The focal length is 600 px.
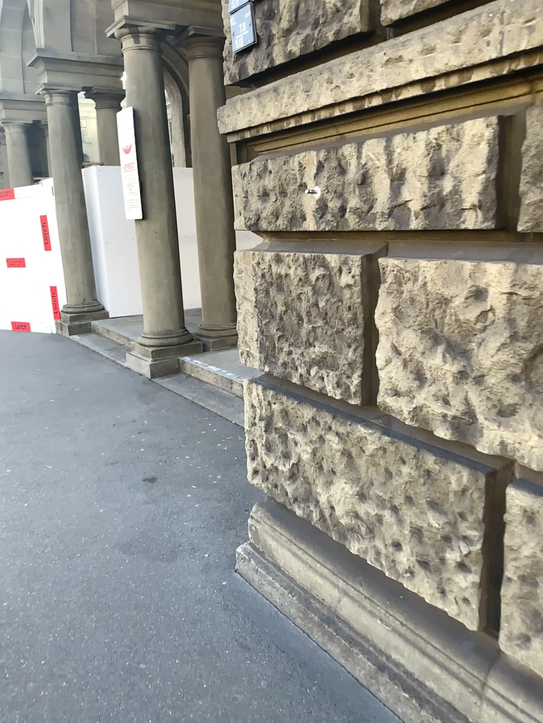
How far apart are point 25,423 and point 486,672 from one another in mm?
4043

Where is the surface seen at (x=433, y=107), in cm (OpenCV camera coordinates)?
(40, -60, 146)

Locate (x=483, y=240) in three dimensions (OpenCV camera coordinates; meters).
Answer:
(0.50, -0.27, 1.42)

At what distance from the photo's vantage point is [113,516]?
3137 mm

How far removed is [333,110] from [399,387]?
0.81m

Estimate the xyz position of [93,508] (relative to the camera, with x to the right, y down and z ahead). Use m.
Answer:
(-0.96, 0.84, 3.24)

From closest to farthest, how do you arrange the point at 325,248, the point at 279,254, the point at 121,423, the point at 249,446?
the point at 325,248
the point at 279,254
the point at 249,446
the point at 121,423

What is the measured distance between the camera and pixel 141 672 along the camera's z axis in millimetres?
2020

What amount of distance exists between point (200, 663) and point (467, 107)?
1889 millimetres

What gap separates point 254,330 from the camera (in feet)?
7.38

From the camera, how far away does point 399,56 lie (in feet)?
4.72

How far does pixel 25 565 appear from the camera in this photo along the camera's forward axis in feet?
9.02

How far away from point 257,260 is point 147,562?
1.47 meters

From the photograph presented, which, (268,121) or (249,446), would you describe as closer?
(268,121)

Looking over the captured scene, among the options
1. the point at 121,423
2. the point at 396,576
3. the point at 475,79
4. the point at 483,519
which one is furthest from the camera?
the point at 121,423

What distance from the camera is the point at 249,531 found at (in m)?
2.54

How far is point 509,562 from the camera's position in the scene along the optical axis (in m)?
1.42

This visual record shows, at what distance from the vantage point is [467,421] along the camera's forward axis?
146 centimetres

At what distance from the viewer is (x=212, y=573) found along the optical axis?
8.44ft

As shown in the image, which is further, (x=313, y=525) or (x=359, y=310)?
(x=313, y=525)

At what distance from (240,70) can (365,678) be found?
2.05 m

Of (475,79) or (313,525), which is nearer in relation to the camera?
(475,79)

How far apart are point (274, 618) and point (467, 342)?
1384 mm
